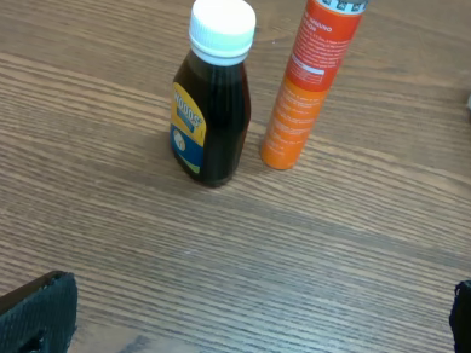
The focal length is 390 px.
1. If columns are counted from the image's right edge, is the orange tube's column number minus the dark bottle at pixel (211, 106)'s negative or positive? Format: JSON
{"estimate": "negative"}
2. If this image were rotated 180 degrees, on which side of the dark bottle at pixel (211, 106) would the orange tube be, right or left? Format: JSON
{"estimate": "left"}
